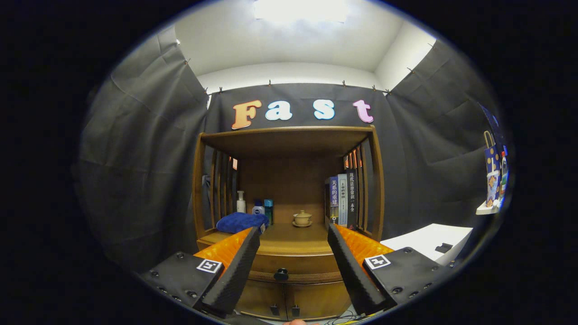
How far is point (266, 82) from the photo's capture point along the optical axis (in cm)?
154.2

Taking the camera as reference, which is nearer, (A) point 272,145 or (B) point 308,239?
(B) point 308,239

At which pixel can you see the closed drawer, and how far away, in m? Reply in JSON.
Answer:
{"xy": [295, 266], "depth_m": 0.330}

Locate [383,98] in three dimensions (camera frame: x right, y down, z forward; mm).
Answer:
(1023, -909, 1248)

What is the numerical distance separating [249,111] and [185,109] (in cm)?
58.8

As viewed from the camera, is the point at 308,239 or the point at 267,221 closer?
the point at 308,239

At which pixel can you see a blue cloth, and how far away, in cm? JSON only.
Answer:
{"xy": [240, 221], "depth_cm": 51.1}

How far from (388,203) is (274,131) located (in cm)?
112.6

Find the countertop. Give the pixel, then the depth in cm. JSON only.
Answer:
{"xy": [289, 241], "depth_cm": 44.2}

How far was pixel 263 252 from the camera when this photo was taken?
13.71 inches

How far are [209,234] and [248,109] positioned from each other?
121.9cm

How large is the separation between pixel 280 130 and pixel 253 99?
3.627 ft

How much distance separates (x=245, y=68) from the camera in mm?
1634

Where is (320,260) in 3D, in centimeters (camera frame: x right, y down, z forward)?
(7.8, 29.0, 32.8)

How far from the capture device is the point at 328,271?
329mm

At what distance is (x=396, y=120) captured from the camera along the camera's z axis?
1187mm

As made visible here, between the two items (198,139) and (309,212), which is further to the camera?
(309,212)

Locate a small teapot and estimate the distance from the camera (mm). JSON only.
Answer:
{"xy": [302, 218], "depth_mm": 621}

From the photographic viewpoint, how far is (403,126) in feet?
3.620

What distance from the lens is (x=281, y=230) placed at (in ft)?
1.889

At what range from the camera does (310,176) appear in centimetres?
75.6
